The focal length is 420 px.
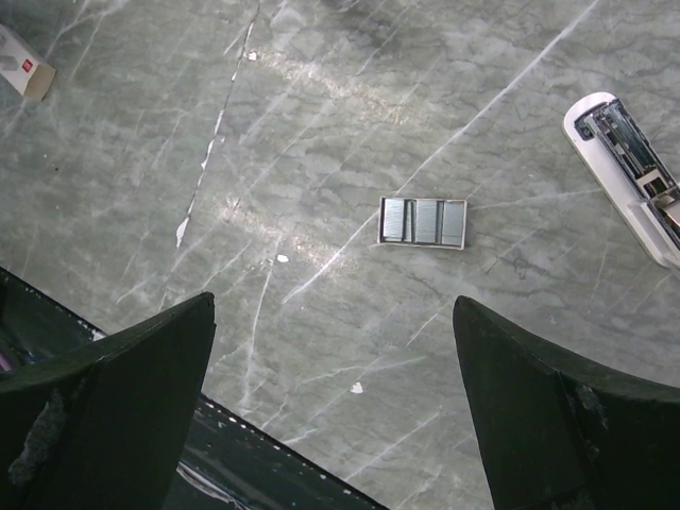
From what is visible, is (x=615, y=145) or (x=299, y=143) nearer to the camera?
(x=615, y=145)

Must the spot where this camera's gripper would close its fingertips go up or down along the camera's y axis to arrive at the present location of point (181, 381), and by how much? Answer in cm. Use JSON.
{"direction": "down", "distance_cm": 1.9}

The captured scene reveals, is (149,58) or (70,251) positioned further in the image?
(70,251)

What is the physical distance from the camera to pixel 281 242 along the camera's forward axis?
0.300 meters

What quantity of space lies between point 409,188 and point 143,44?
0.230m

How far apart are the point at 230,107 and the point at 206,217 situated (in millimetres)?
82

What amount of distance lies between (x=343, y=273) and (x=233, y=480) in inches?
7.75

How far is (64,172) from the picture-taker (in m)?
0.350

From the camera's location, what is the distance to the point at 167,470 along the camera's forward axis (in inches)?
4.40

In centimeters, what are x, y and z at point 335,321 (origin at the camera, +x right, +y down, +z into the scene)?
(-0.9, 4.8, 29.6)

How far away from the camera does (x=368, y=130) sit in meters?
0.273

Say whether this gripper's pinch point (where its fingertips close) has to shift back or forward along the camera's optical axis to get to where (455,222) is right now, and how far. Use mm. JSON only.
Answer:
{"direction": "forward", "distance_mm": 108}

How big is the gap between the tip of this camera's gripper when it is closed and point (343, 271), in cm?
14.1

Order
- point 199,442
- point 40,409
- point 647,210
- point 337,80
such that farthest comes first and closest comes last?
1. point 199,442
2. point 337,80
3. point 647,210
4. point 40,409

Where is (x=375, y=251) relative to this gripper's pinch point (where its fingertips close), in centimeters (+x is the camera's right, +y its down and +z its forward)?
(2.4, -1.9, 13.2)

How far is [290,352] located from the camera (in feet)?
1.014

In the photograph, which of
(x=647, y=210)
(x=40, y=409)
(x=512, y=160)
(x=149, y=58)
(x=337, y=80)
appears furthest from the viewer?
(x=149, y=58)

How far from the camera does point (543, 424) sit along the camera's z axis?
0.080 meters

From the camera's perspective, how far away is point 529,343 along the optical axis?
0.319 ft

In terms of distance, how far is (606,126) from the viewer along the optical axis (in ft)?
0.722

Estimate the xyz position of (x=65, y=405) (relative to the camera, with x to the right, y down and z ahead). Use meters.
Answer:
(-0.049, 0.027, 0.072)

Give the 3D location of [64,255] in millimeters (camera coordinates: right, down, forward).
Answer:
(-247, 2, 361)

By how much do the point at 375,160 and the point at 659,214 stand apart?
0.159 meters

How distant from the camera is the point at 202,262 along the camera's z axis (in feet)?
1.055

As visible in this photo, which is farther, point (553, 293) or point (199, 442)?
point (199, 442)

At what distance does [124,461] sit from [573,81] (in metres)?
0.272

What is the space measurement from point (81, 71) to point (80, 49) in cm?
1.7
